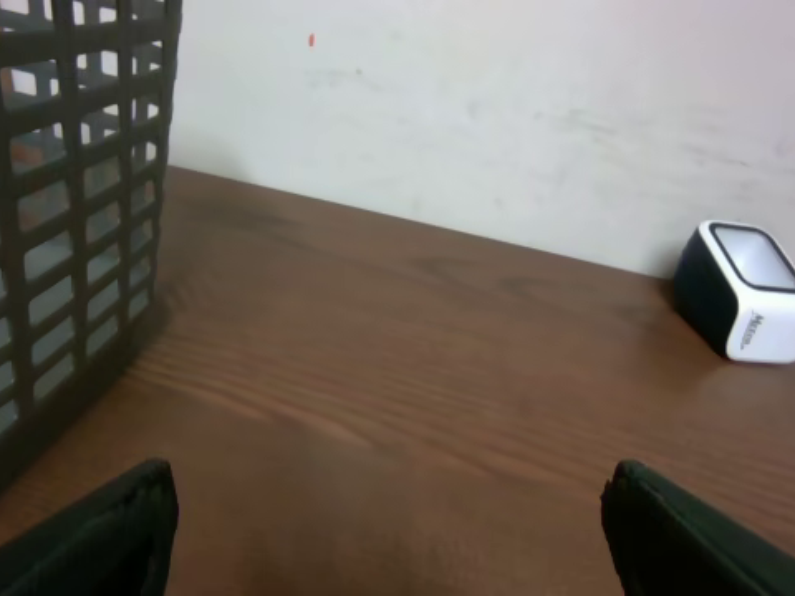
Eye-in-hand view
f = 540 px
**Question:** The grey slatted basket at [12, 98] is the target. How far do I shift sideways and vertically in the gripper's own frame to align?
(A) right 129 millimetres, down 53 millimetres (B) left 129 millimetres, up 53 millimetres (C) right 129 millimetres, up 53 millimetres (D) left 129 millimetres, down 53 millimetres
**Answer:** B

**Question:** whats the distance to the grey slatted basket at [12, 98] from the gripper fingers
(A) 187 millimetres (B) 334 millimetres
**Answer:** A

